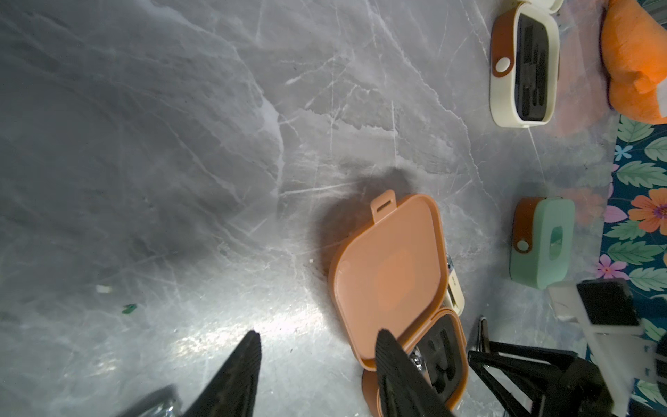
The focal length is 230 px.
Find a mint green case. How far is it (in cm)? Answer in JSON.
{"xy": [544, 242], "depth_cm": 28.2}
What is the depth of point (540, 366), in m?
0.201
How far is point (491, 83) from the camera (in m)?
0.241
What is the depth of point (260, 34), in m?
0.130
